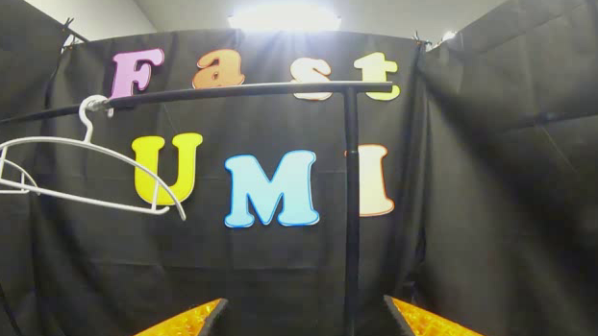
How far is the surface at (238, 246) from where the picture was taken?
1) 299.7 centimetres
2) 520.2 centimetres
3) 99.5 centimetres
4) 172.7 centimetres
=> 3
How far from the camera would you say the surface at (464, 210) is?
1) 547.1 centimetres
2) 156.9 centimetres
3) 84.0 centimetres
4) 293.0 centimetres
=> 3
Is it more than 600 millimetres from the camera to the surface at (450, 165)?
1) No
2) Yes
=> 2
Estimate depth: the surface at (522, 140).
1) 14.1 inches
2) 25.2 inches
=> 2
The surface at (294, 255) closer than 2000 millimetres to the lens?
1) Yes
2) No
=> 1
